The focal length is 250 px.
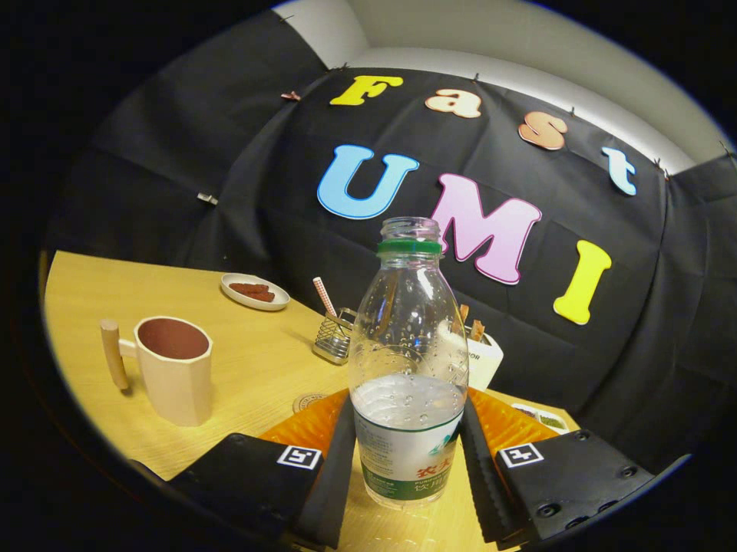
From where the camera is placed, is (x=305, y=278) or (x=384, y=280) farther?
(x=305, y=278)

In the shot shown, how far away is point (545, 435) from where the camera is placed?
62 millimetres

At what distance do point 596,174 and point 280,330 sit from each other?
3.871 feet

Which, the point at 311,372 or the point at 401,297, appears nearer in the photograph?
the point at 401,297

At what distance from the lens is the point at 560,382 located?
1.823 ft

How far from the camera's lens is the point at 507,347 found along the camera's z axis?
63.3cm

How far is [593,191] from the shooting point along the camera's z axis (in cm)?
56.9

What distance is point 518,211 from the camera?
0.660 meters

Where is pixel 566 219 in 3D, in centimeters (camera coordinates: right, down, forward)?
(62.0, -22.1, 60.5)

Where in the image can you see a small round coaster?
[307,402]

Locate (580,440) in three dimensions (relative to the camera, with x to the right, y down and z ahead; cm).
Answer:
(7.4, 7.0, 4.6)

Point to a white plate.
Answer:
(255, 292)

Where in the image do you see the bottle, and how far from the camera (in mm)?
[408,368], 95 mm

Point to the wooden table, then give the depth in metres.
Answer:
[249, 368], 0.340 metres

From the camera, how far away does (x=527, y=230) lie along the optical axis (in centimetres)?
64.7

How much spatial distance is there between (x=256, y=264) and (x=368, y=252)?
48.6 centimetres

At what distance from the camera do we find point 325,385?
1.217 feet

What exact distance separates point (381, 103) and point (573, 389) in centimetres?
150.8

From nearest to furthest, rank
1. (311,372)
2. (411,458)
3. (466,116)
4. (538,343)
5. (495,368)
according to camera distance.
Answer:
(411,458), (495,368), (311,372), (538,343), (466,116)

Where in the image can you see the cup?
[171, 368]

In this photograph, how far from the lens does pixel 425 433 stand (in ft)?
0.288

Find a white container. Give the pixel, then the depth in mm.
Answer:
(484, 356), 334 mm

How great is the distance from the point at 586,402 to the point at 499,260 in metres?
0.675
